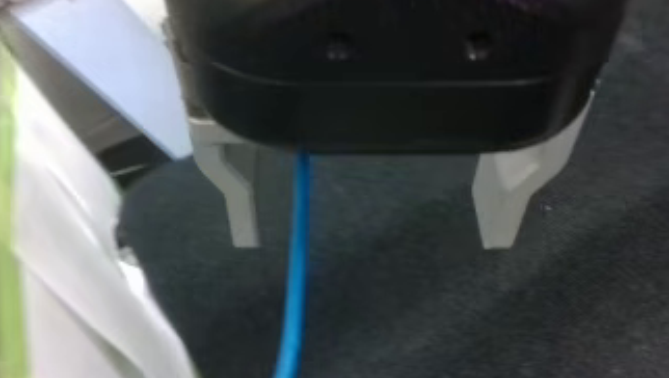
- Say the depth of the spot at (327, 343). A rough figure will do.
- 0.81 m
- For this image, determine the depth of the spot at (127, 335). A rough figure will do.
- 0.65 m
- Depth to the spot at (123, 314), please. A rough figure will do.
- 0.69 m
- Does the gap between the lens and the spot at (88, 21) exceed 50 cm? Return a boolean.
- true
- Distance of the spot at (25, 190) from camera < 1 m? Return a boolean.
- true
